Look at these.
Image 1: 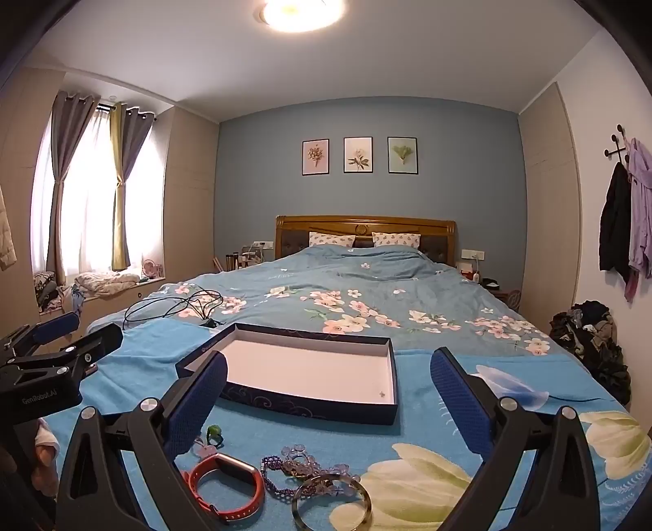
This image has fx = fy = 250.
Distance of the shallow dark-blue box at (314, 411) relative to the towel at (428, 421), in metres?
0.137 m

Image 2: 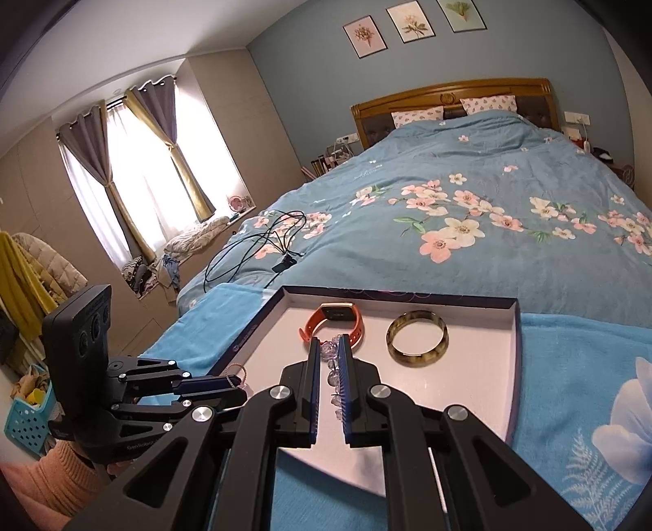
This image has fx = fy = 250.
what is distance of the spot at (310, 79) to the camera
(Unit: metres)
1.924 m

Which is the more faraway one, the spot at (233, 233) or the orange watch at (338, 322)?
the spot at (233, 233)

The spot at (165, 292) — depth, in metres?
1.783 m

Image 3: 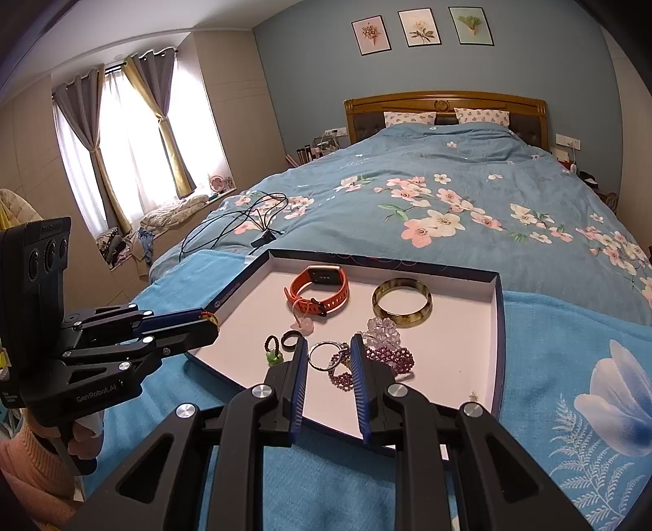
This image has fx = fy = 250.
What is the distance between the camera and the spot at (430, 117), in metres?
1.518 m

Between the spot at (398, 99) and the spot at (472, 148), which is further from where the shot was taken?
the spot at (398, 99)

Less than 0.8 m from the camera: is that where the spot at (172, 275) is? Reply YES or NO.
YES

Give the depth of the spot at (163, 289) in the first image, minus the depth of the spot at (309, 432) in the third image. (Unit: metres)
0.911 m

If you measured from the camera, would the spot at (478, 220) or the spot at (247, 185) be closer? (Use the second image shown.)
the spot at (478, 220)

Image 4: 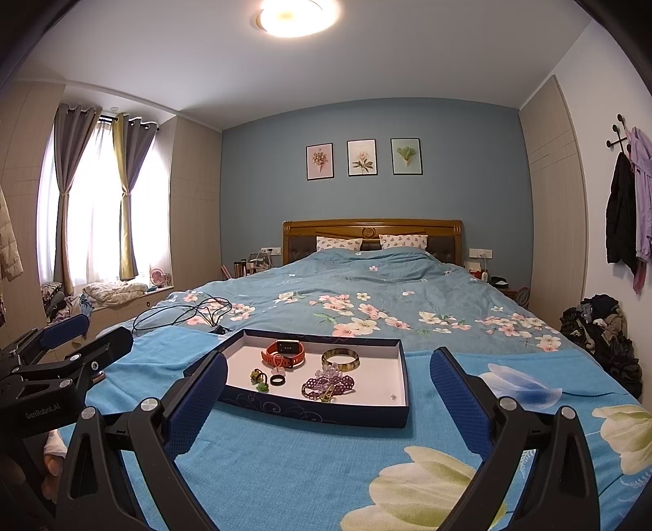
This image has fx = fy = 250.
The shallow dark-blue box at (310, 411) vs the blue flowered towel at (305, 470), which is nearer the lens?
the blue flowered towel

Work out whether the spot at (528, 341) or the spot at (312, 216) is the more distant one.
the spot at (312, 216)

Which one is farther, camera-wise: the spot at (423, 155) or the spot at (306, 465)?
the spot at (423, 155)

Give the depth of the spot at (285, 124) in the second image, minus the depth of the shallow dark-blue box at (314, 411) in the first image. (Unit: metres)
2.211 m

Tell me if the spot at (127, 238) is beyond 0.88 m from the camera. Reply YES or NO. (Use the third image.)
YES

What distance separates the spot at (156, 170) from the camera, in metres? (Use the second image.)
1.859 m

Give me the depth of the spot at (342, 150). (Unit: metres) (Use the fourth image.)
2.341 m

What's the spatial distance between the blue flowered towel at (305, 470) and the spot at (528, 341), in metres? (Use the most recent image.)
0.727 m

